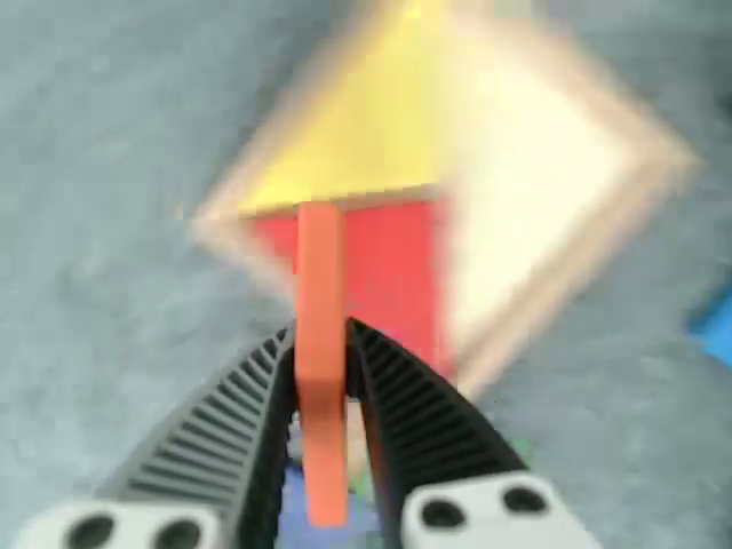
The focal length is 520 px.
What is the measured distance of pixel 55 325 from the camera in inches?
8.05

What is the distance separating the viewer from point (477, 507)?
0.074 meters

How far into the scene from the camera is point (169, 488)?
0.259ft

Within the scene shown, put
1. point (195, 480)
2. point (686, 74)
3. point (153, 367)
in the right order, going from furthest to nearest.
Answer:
1. point (153, 367)
2. point (686, 74)
3. point (195, 480)

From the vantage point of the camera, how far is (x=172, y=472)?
0.083m

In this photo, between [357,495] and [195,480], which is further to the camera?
[357,495]

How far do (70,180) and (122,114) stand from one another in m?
0.033

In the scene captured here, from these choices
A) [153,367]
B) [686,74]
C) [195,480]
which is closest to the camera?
[195,480]

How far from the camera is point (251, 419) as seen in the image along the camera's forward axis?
93 mm

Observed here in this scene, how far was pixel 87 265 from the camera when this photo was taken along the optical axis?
19.8 cm

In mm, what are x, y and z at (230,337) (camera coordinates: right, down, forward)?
(-52, 22, 197)

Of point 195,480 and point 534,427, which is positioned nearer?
point 195,480

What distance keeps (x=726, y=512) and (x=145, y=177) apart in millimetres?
254

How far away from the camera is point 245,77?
17.5 centimetres

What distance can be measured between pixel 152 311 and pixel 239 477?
0.437 feet

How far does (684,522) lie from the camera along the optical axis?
0.666ft

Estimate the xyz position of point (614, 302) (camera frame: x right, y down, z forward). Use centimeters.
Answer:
(8.9, 0.8, 18.5)

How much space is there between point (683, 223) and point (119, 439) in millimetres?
230

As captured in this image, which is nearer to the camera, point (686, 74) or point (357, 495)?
point (686, 74)

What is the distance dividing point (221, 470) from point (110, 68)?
0.502 feet

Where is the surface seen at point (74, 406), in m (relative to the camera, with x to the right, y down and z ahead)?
(-0.118, 0.052, 0.211)

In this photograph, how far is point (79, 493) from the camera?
0.221 metres

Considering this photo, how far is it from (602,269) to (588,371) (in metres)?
0.038
